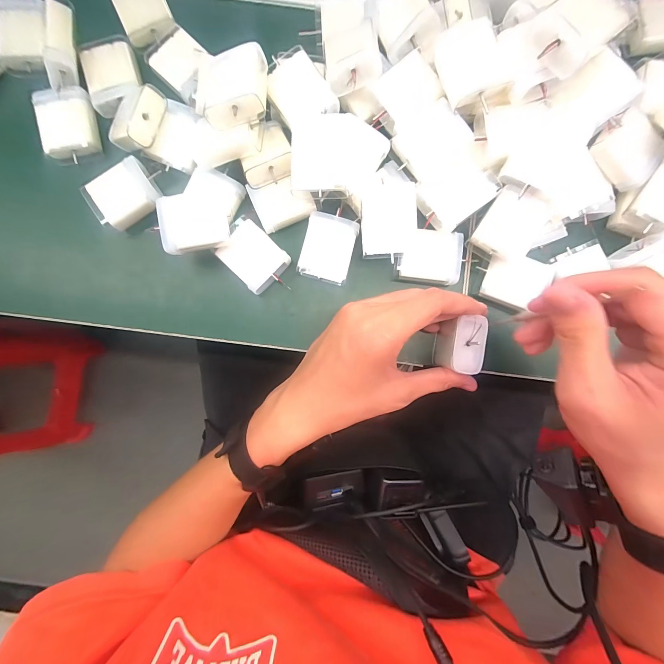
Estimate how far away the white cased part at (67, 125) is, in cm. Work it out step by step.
Edges: (60, 90), (76, 163)
Real size ≈ 6.1 cm
Size in the image = √((76 − 60)² + (163 − 90)²) = 75 px
Focal length ≈ 310 px
Distance = focal length × real size / size in the image = 310 × 6.1 / 75 = 25.2 cm
